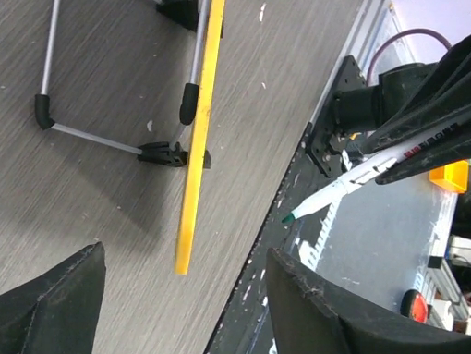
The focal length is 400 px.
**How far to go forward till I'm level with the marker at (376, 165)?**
about 0.061 m

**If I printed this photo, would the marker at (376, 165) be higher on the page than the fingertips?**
yes

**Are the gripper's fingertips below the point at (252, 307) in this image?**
no

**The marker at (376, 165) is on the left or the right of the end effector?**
right

